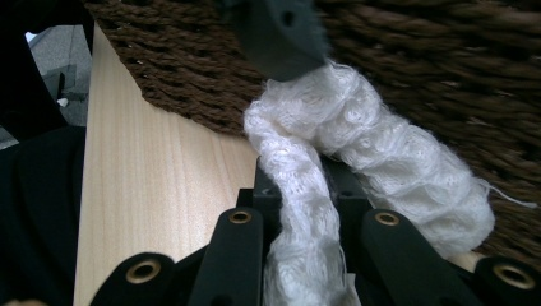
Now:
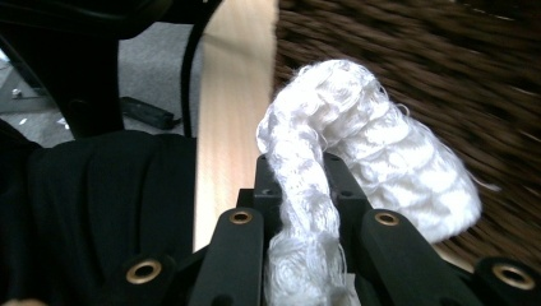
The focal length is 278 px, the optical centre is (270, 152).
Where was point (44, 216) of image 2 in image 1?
out of view
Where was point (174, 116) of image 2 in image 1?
hidden
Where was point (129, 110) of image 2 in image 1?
hidden
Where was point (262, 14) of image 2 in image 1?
out of view
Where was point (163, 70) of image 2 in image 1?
hidden
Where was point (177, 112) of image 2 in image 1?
hidden
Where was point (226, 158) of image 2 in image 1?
[112, 126]
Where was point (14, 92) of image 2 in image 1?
out of view
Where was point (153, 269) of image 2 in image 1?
on the gripper
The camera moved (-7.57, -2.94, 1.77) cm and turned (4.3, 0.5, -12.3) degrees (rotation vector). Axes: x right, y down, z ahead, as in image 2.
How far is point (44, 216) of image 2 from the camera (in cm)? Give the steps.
In image 1: out of view, so can't triangulate
Estimated depth ≈ 20.0 cm
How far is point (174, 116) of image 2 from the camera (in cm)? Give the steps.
In image 1: hidden, so can't triangulate
Estimated depth ≈ 97.9 cm
